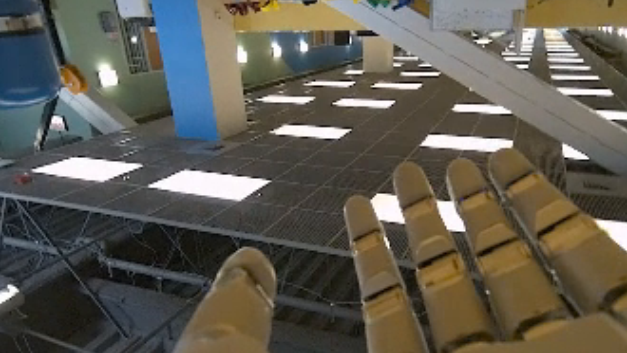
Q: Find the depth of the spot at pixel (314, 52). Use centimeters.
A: Approximately 864.0 centimeters.
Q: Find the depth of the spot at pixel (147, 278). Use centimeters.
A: Approximately 493.7 centimeters.
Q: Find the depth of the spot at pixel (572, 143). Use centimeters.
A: Approximately 458.9 centimeters.
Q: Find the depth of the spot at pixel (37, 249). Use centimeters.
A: Approximately 469.0 centimeters.
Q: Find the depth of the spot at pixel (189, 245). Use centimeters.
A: Approximately 520.1 centimeters.
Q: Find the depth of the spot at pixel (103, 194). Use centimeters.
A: Approximately 468.0 centimeters.
